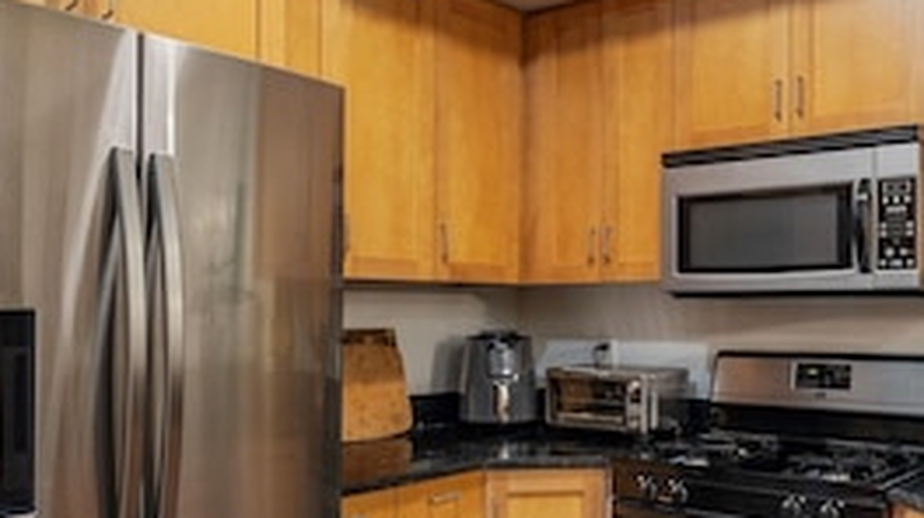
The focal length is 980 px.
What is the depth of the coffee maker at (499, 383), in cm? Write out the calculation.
Edges: (499, 329), (499, 427)
Real size ≈ 32.6 cm
Size in the image = 427 - 329 = 98 px
Depth = focal length * real size / size in the image = 980 * 32.6 / 98 = 326.0 cm
